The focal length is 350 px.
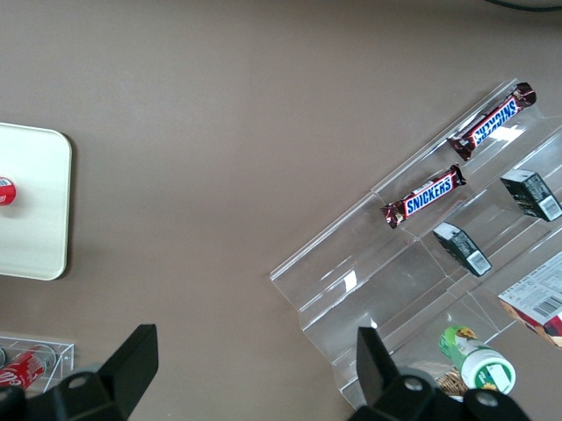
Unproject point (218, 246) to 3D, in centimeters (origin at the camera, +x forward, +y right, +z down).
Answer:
(61.4, -12.0, 6.9)

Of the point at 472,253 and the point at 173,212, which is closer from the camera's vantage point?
the point at 472,253

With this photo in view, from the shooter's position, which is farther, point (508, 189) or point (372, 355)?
point (508, 189)

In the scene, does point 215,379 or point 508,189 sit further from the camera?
point 215,379

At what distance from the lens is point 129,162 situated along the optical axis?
1.962ft

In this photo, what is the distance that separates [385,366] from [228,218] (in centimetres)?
51.7

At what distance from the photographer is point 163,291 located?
625 mm

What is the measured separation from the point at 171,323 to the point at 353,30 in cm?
59.1

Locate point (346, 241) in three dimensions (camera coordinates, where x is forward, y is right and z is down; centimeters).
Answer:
(60.5, 10.4, 5.9)

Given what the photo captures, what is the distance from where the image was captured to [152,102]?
58.2cm

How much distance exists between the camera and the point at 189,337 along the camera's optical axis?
0.64 metres

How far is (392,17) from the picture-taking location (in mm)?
563

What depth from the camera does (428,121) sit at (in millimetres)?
588

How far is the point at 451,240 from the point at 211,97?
430 mm

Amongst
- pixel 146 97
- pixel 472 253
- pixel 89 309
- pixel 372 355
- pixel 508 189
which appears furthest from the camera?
pixel 89 309

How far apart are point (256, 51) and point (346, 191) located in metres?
0.28

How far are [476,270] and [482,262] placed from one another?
13 millimetres

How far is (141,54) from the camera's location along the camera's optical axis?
0.57 metres

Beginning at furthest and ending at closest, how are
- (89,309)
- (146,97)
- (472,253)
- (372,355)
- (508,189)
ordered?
(89,309), (146,97), (508,189), (472,253), (372,355)

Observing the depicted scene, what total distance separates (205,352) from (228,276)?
15.0cm

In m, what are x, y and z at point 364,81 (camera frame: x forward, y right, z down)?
(0.577, 0.130, -0.210)

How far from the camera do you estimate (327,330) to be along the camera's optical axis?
0.62 meters

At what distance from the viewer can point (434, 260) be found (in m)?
0.58
